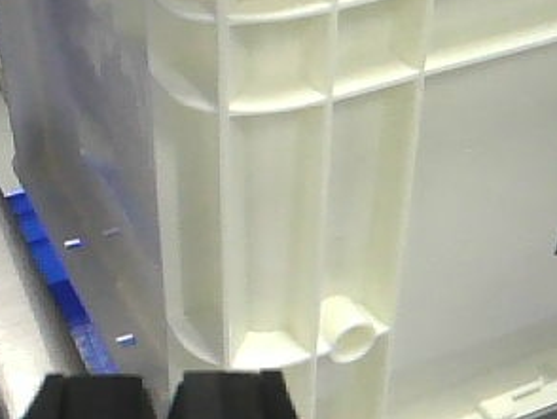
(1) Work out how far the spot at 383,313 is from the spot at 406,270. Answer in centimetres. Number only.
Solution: 1.6
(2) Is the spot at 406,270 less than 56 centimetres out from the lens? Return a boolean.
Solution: True
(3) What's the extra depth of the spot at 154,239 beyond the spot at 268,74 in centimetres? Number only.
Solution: 7.6
